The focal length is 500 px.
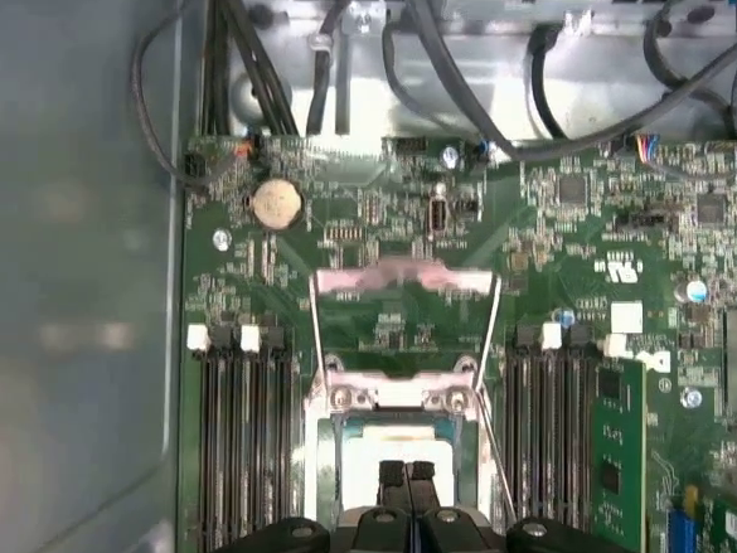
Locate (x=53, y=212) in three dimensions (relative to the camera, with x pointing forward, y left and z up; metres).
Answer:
(0.128, 0.080, 0.016)

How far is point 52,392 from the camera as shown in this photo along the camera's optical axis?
13.0 centimetres

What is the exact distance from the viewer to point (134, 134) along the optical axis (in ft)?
0.566

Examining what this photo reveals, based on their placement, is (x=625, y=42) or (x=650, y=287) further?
(x=625, y=42)

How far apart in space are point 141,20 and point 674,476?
269mm

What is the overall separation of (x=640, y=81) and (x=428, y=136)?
0.102 meters

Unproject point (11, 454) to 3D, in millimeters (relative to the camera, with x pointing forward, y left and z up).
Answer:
(116, 83, -41)

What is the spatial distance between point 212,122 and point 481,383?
0.537ft

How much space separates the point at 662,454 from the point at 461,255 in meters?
0.116

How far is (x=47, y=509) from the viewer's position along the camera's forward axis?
0.129m

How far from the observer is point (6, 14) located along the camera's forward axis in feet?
0.360

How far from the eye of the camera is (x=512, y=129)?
22.3 cm

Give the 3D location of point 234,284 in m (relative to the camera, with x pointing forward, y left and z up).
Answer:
(0.208, 0.055, -0.003)

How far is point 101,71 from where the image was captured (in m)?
0.151

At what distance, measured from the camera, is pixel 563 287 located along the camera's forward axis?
0.672ft

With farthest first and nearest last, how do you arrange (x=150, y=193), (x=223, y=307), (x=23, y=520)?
1. (x=223, y=307)
2. (x=150, y=193)
3. (x=23, y=520)

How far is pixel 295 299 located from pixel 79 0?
0.120m

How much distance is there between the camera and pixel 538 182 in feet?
0.682

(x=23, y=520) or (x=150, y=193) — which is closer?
(x=23, y=520)

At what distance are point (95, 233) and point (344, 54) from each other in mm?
137

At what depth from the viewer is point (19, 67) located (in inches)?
4.48

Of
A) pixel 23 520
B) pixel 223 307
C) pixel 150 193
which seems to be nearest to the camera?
pixel 23 520
